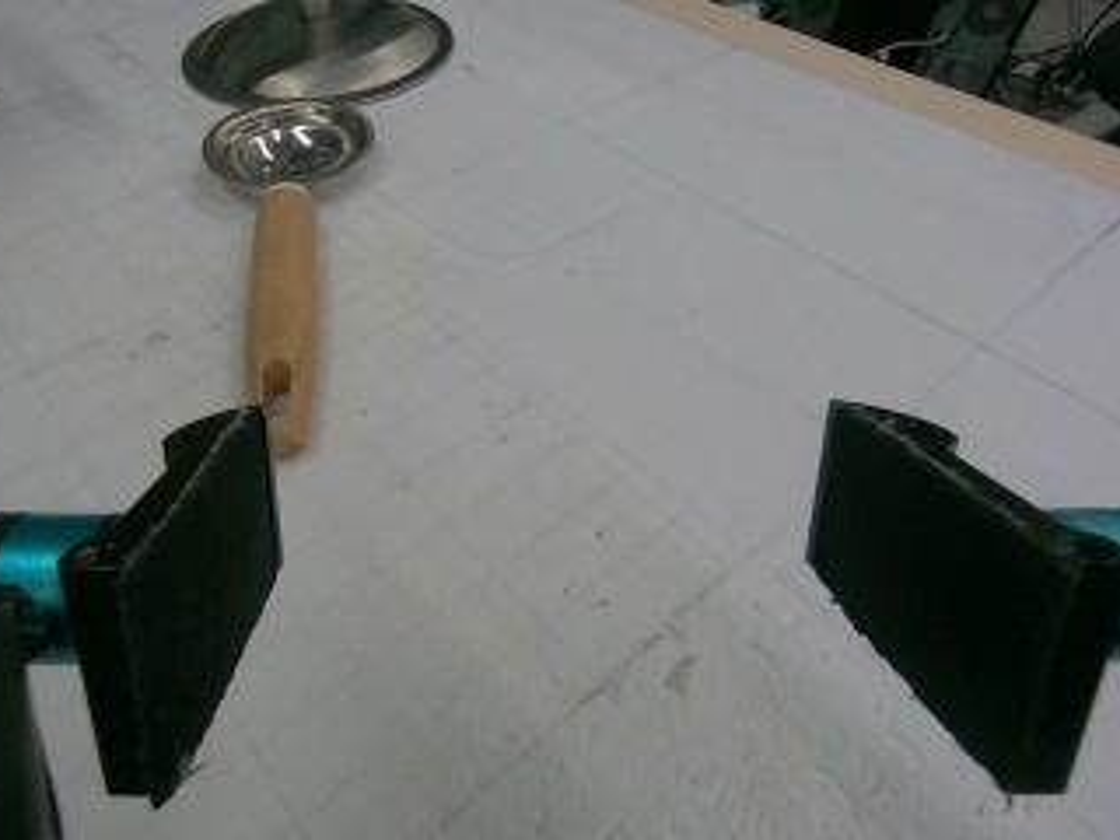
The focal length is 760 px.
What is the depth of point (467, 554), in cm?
20.4
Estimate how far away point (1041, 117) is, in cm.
148.5
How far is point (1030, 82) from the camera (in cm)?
154.7
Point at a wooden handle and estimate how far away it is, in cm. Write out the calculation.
Position in the image: (281, 274)
Opposite edges: (250, 320), (316, 320)
Size in pixels = 316 − 250 = 66 px
Physical size ≈ 2.1 cm
Depth = focal length × physical size ÷ size in pixels = 760 × 2.1 ÷ 66 = 24.2 cm
